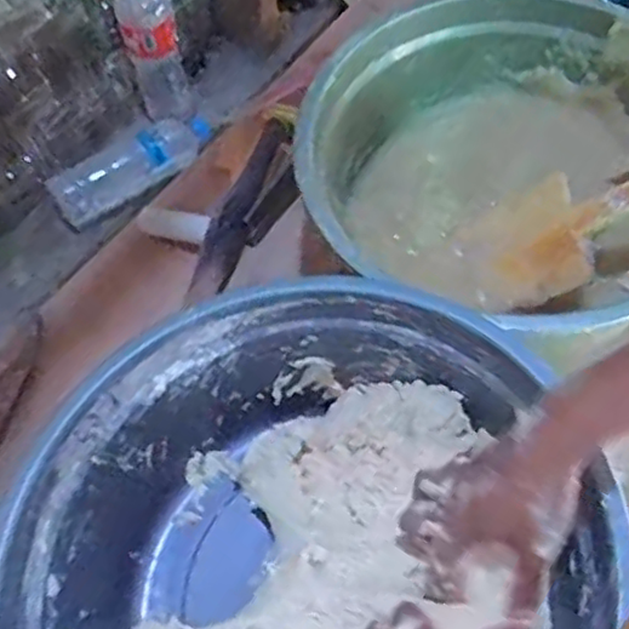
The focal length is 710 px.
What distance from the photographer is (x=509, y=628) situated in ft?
1.405

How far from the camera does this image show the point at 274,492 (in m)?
0.625

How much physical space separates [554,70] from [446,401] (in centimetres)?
43.7

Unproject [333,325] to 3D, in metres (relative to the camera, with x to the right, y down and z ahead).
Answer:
(0.018, 0.009, 0.604)

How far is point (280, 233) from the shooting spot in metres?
0.826

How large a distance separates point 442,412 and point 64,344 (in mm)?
448

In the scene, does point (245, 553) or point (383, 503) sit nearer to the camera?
point (383, 503)

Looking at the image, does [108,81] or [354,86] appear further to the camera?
[108,81]

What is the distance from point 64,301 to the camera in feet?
2.701

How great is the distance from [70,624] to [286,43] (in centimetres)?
90.3

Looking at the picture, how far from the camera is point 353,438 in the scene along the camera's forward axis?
0.610m

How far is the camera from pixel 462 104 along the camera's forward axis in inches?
32.18

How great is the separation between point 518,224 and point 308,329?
10.02 inches

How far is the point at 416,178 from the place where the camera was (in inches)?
31.15

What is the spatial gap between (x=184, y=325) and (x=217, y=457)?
17.2 centimetres

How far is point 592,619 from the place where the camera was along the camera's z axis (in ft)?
1.491

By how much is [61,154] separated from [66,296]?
0.912 feet

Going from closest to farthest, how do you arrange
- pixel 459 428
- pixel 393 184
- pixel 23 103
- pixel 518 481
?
pixel 518 481
pixel 459 428
pixel 393 184
pixel 23 103

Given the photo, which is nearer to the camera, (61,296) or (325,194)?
(325,194)

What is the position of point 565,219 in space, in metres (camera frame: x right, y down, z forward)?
(0.241, -0.091, 0.657)

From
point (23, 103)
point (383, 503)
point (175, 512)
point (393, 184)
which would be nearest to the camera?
point (383, 503)

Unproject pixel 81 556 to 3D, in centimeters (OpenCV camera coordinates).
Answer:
(-17.1, 18.1, 56.1)

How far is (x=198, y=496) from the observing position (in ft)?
2.213
